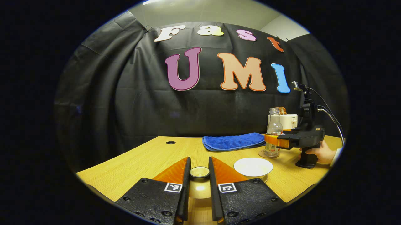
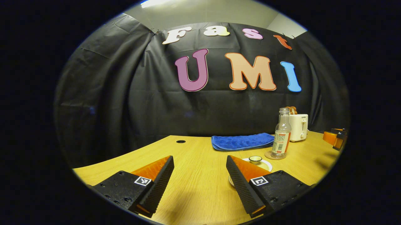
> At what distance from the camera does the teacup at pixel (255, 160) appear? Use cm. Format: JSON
{"value_cm": 22.5}
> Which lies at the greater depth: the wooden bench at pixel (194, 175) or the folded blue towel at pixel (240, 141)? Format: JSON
{"value": "folded blue towel"}
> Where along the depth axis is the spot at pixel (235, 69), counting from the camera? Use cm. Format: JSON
{"value_cm": 56.4}
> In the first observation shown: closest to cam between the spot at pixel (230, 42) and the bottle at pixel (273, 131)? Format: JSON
{"value": "bottle at pixel (273, 131)"}
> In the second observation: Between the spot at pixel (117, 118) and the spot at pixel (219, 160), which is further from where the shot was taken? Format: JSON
{"value": "spot at pixel (117, 118)"}
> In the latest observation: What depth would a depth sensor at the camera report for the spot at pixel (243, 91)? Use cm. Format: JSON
{"value_cm": 57.4}
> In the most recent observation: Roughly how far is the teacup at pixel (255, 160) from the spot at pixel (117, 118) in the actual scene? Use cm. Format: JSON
{"value_cm": 71.4}
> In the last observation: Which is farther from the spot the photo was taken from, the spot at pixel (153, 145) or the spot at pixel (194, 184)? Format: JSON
{"value": "spot at pixel (153, 145)"}
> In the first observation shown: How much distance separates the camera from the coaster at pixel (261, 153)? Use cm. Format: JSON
{"value_cm": 29.7}
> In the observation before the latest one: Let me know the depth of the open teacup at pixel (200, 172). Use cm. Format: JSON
{"value_cm": 10.3}
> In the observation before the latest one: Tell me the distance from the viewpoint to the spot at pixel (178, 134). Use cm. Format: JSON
{"value_cm": 65.1}
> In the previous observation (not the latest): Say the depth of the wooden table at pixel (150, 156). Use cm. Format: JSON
{"value_cm": 31.1}
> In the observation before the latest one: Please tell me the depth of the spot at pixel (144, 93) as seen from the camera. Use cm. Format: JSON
{"value_cm": 57.3}
